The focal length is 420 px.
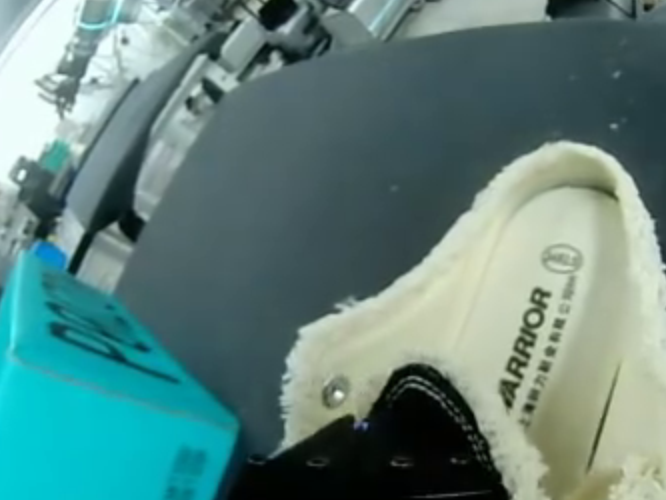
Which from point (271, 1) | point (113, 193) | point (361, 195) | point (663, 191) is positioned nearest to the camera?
point (663, 191)

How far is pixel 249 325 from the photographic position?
30.2 centimetres

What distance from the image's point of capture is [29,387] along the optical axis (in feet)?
0.54

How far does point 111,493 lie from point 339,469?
196 mm

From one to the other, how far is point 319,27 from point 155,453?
7.586 ft

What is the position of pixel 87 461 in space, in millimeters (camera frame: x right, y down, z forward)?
(-139, 114, 184)

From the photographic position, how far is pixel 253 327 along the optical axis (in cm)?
29.8

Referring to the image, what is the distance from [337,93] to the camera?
382 millimetres

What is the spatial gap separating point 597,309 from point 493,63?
0.684 feet

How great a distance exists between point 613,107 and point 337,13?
5.983 ft

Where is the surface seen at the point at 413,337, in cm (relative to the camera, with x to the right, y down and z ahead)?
(2.8, 3.1, 14.6)

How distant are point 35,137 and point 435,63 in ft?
17.11

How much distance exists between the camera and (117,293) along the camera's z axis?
545 millimetres

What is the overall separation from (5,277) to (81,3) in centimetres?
104.4

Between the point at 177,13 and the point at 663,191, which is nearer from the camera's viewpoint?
the point at 663,191

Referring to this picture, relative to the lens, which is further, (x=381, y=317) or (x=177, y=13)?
(x=177, y=13)

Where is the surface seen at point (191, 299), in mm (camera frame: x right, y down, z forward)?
(-134, 45, 380)

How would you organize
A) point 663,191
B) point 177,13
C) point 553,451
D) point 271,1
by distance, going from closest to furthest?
point 553,451 < point 663,191 < point 271,1 < point 177,13

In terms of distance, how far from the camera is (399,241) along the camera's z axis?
244mm

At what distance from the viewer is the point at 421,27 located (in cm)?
179.2

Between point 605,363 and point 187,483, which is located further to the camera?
point 187,483

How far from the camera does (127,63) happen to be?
4.21 meters

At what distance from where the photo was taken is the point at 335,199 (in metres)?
0.30
